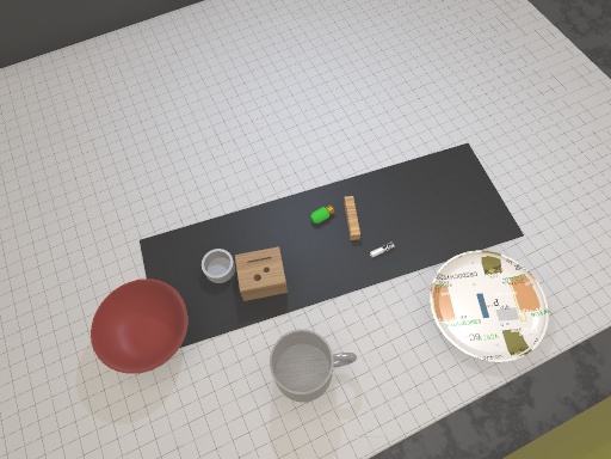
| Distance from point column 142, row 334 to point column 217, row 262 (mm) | 168 millimeters |
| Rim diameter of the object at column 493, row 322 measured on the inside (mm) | 180 millimeters |
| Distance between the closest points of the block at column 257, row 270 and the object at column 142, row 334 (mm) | 86 millimeters |
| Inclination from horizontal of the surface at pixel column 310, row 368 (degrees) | 0° |
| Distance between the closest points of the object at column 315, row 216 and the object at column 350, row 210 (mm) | 21 millimeters |
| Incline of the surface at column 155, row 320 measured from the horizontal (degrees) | 1° |
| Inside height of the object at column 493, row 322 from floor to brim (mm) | 15 millimeters |
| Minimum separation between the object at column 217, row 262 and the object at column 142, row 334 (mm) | 58 millimeters |
